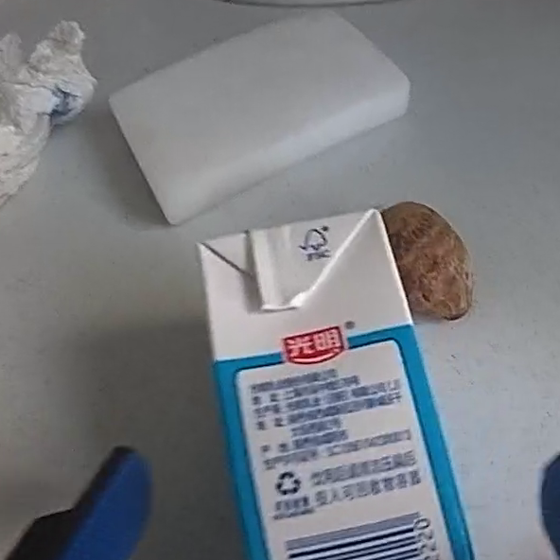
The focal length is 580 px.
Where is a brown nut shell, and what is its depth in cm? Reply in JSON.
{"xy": [434, 260], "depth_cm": 16.8}
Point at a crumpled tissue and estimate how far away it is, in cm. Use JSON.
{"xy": [4, 124], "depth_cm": 19.1}
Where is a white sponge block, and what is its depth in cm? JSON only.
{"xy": [257, 114], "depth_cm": 19.7}
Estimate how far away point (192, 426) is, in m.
0.172
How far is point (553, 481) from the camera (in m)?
0.103
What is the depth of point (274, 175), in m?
0.209
